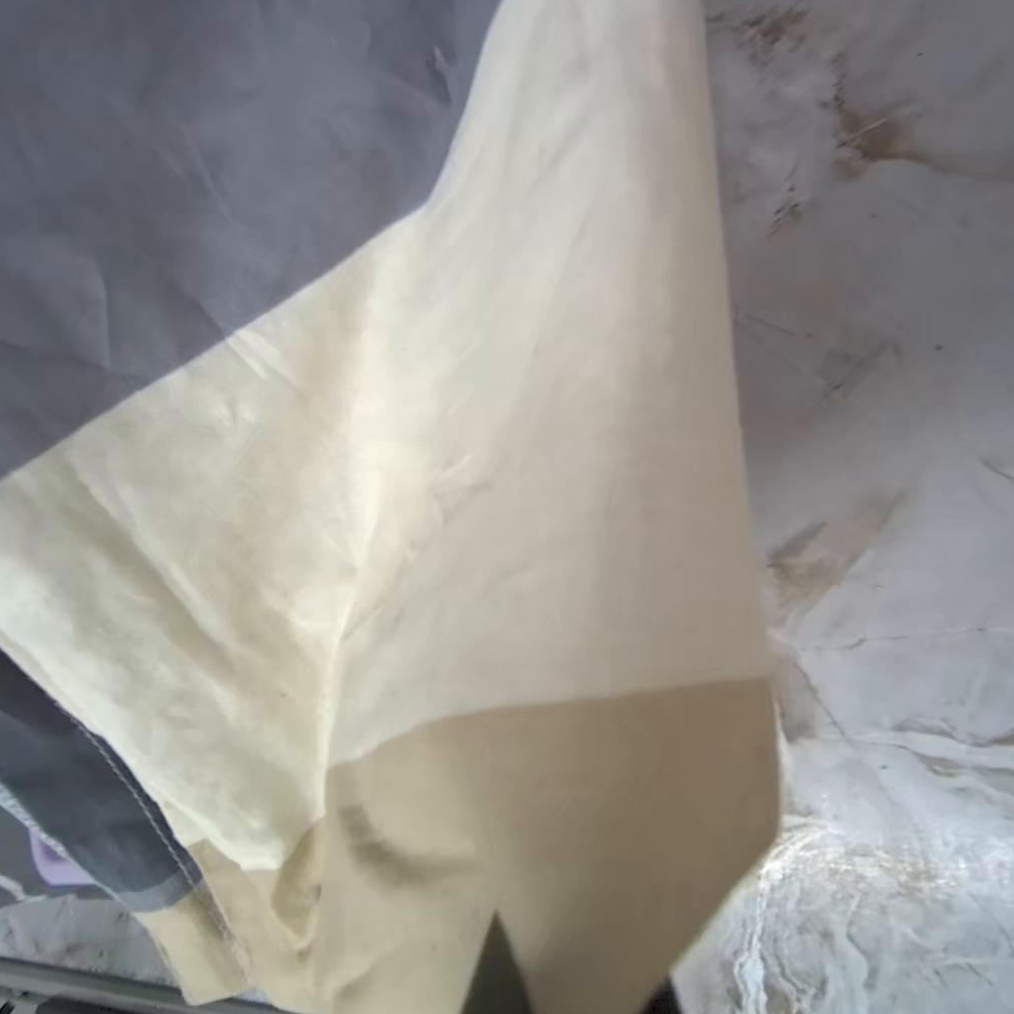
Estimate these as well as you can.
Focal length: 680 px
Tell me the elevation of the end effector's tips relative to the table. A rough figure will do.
188mm
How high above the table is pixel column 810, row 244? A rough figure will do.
0mm
